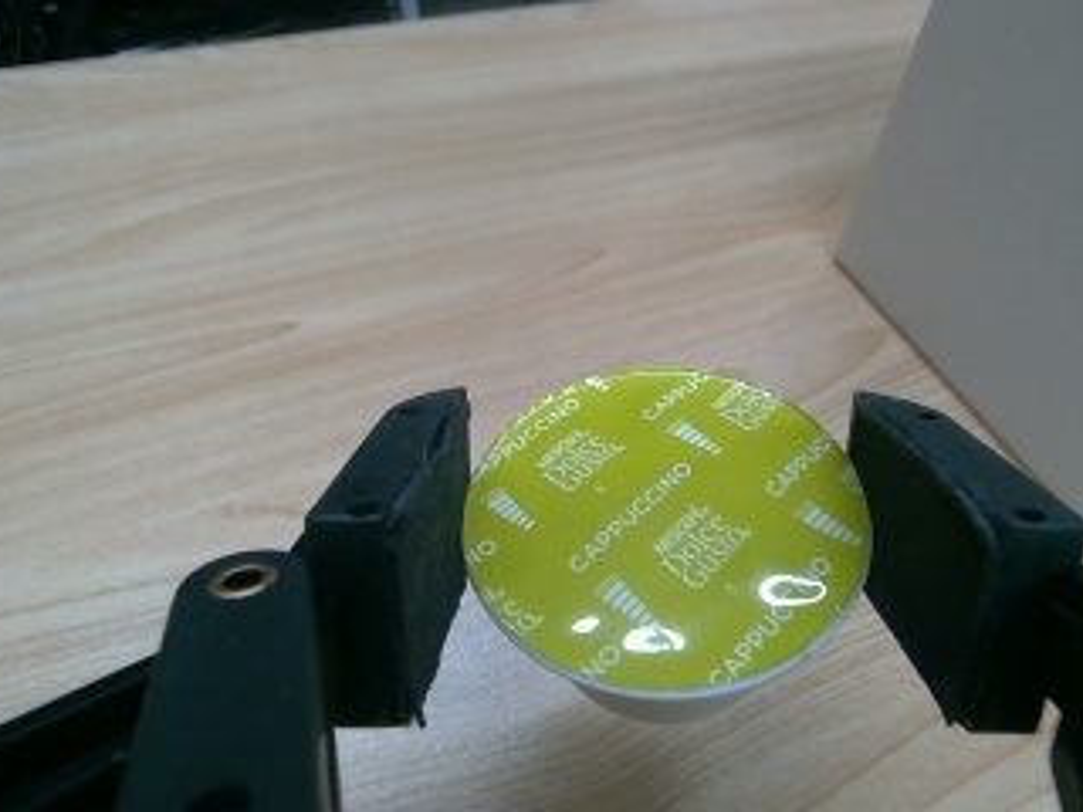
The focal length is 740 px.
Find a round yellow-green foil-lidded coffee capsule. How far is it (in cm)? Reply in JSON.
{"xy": [668, 515], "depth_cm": 8.8}
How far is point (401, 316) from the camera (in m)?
0.218
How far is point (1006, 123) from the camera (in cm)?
17.2
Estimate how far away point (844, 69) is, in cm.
32.5
